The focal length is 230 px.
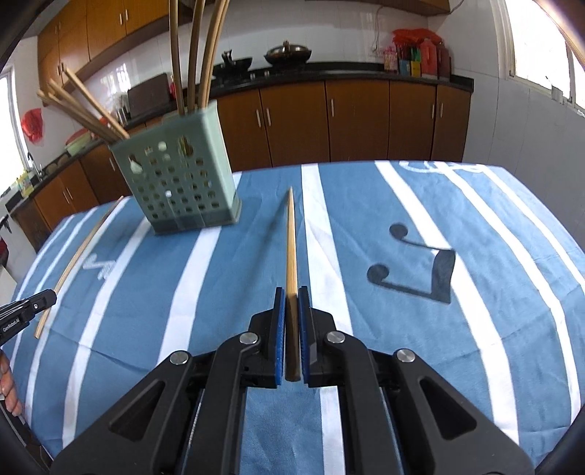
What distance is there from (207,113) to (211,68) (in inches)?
1.92

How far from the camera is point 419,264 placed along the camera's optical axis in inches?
7.78

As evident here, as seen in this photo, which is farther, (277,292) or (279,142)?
(279,142)

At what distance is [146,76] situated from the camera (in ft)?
4.200

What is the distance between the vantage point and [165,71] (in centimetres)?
129.3

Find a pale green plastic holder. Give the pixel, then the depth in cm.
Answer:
(179, 190), 24.1 cm

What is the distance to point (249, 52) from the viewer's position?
1.316 m

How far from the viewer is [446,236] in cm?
22.1

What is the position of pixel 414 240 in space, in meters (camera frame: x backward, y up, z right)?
(-0.223, -0.003, 0.135)

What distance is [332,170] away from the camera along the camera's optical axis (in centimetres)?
36.1

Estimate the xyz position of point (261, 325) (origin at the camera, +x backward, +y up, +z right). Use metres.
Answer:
(-0.092, -0.038, -0.013)

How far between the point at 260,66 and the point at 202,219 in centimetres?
176.3

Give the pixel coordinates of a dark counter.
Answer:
[329, 71]

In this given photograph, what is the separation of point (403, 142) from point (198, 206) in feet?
5.046

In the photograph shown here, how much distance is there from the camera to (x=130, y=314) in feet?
0.608

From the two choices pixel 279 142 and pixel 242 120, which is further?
pixel 279 142

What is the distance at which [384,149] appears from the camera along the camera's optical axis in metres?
1.389

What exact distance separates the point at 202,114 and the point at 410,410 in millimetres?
249

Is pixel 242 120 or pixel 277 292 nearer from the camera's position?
pixel 277 292
